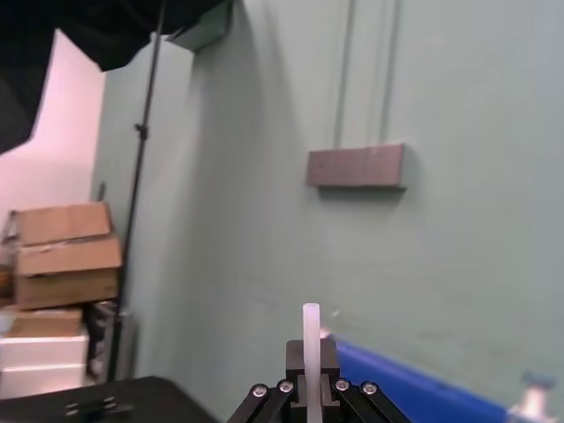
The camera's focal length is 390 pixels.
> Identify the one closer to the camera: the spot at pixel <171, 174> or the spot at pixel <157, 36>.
The spot at pixel <157, 36>
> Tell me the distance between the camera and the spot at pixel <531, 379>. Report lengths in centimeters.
26 cm
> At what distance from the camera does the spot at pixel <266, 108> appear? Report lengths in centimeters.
118 cm
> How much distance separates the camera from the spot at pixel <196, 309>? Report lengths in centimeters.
136 cm
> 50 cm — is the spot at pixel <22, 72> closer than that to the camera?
No
